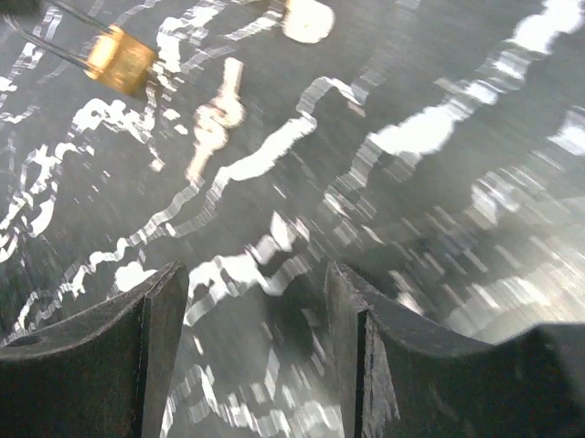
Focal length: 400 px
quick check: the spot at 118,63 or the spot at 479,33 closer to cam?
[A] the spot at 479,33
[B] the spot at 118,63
A
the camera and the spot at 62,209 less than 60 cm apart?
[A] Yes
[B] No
A
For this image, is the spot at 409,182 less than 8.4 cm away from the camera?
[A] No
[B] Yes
A
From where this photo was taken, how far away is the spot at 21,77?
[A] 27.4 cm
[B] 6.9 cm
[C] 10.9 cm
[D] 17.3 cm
A
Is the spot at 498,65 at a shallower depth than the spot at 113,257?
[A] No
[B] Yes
B
